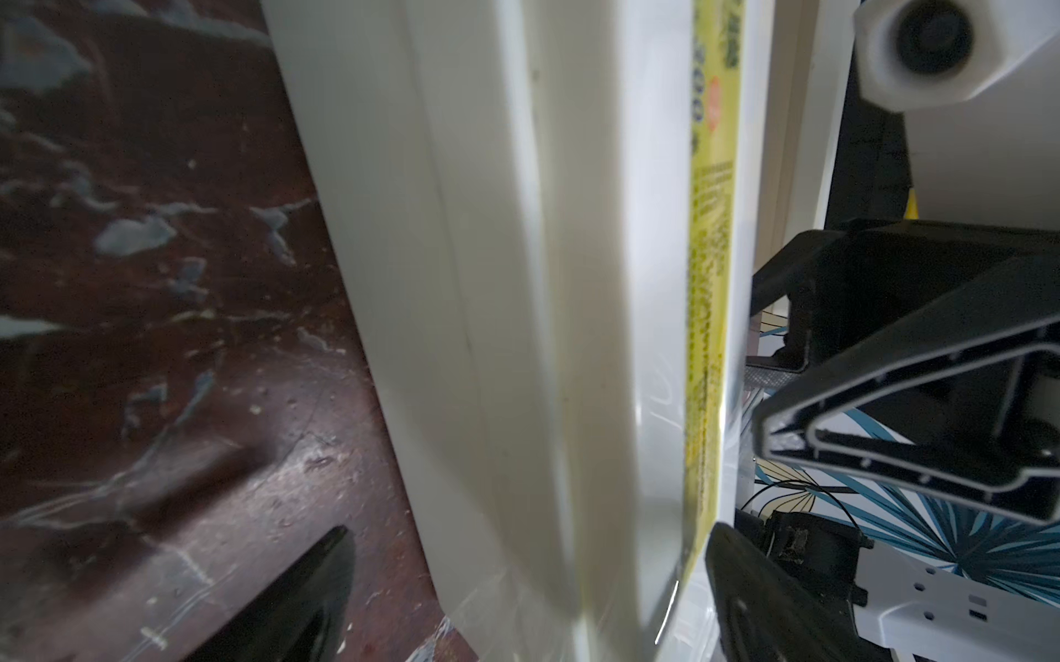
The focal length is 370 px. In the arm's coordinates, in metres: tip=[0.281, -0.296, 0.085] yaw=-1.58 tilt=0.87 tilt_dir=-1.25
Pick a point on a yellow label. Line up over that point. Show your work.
Yellow label: pixel (712, 161)
Going straight down, the gripper lands at: (411, 458)
Offset right in the picture ≈ 0.013 m
Offset up in the picture ≈ 0.082 m
Picture right, in the arm's axes = (cos(yaw), sin(yaw)) = (cos(-1.58), sin(-1.58)) = (-0.009, -1.000)
Picture up, in the arm's axes = (-sin(yaw), cos(yaw)) = (1.000, -0.009)
Move = offset right × picture right + offset up × picture up = 0.013 × (-0.009, -1.000) + 0.082 × (1.000, -0.009) = (0.082, -0.014) m
Target = tip + move = (0.281, -0.296) + (0.082, -0.014) = (0.363, -0.310) m
Length of the move = √(0.082² + (-0.014)²) = 0.083 m
Lined up before the move (within 0.02 m)? 0.083 ≥ 0.02, so no
